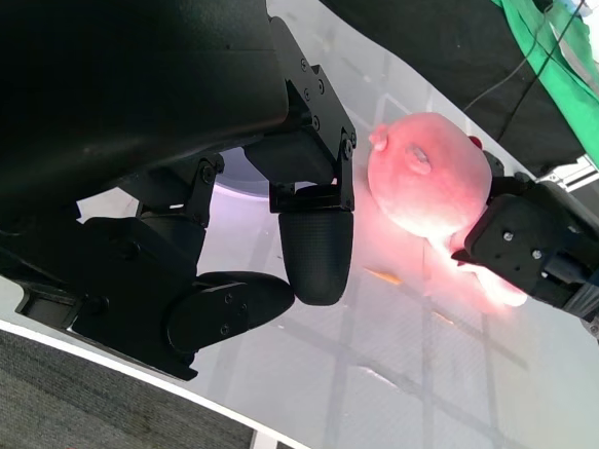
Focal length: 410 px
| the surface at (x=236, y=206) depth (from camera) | 303 millimeters. |
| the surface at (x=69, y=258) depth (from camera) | 76 millimeters. |
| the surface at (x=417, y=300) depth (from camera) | 382 millimeters. |
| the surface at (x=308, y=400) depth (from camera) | 267 millimeters. |
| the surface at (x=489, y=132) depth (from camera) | 1004 millimeters. |
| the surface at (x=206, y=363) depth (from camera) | 236 millimeters. |
